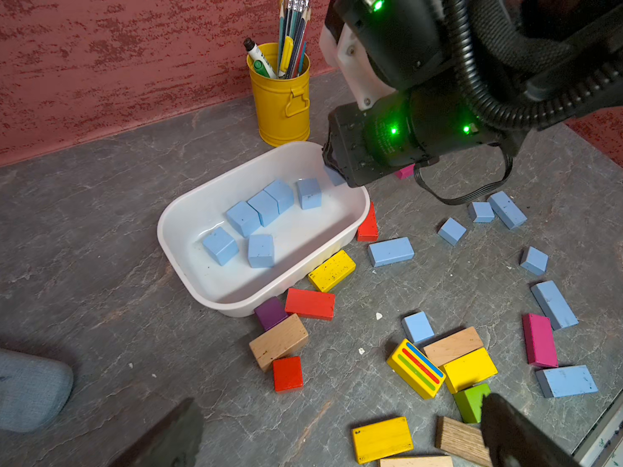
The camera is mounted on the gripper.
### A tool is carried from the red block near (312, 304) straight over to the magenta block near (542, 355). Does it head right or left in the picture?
Right

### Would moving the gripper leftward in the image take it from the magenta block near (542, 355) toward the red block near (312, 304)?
Yes

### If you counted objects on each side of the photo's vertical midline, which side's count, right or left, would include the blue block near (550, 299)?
Right

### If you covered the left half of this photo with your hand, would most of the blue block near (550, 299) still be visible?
Yes

